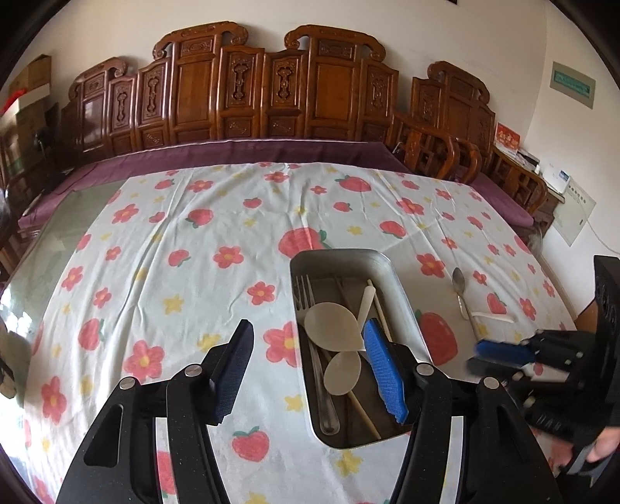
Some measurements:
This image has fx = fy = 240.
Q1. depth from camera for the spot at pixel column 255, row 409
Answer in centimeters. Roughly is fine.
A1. About 20 centimeters.

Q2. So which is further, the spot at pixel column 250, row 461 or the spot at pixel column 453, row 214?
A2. The spot at pixel column 453, row 214.

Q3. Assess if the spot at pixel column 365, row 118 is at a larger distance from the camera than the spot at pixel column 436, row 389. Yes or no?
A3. Yes.

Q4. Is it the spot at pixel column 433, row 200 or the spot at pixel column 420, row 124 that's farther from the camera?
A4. The spot at pixel column 420, row 124.

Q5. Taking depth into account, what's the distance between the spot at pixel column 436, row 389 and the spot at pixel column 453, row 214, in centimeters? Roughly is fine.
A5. About 56 centimeters.

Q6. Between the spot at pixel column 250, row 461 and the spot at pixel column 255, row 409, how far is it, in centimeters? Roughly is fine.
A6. About 5 centimeters.

